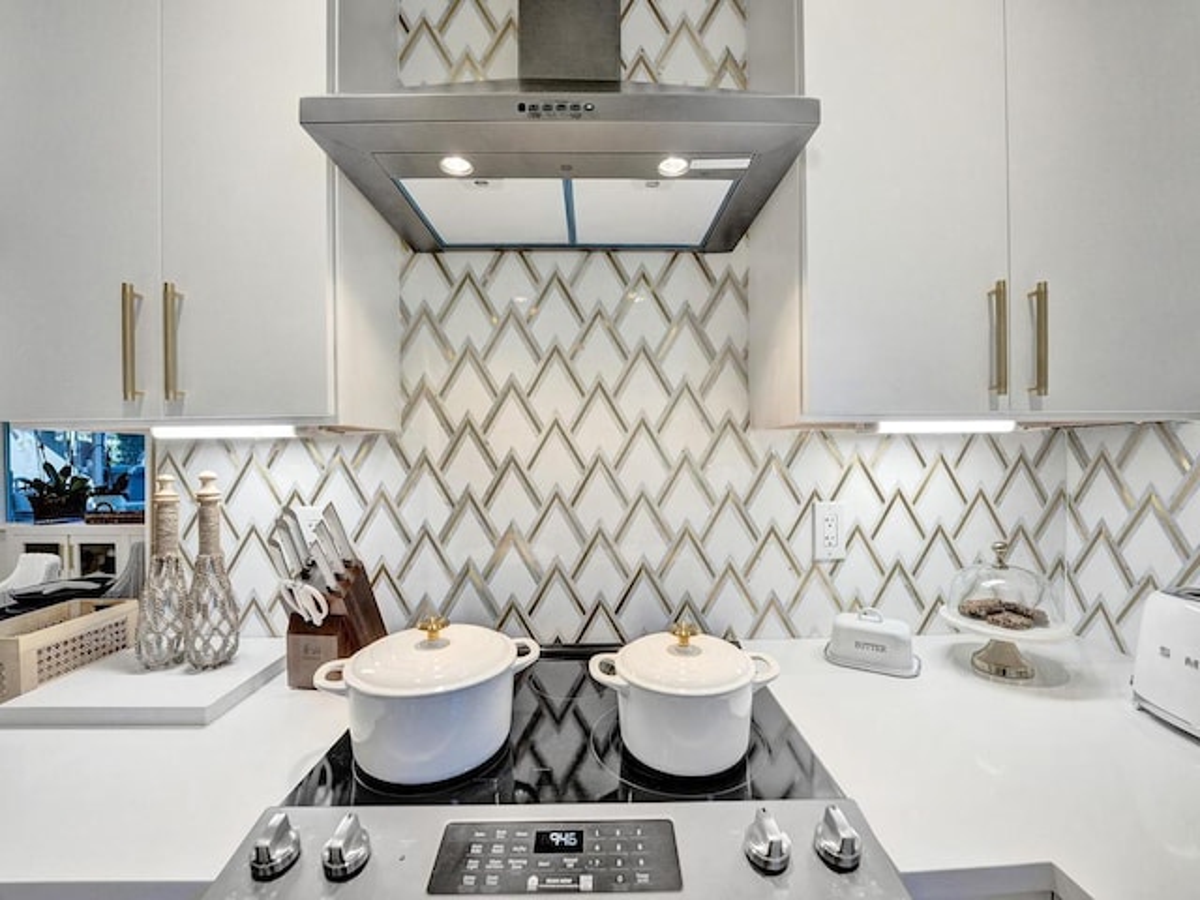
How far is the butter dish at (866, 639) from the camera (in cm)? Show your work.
Opposite edges: (825, 647), (921, 665)
Physical span ≈ 20.0 cm
Apparent span = √((921 − 825)² + (665 − 647)²) = 98 px
Focal length ≈ 540 px
Distance = focal length × physical span ÷ apparent span = 540 × 20.0 ÷ 98 = 110.2 cm
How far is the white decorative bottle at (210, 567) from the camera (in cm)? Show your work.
Opposite edges: (210, 472), (210, 670)
Physical span ≈ 39.1 cm
Apparent span = 670 − 472 = 198 px
Distance = focal length × physical span ÷ apparent span = 540 × 39.1 ÷ 198 = 106.6 cm
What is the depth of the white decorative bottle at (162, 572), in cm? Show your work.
Opposite edges: (168, 475), (156, 670)
Physical span ≈ 38.2 cm
Apparent span = √((168 − 156)² + (670 − 475)²) = 195 px
Distance = focal length × physical span ÷ apparent span = 540 × 38.2 ÷ 195 = 105.8 cm
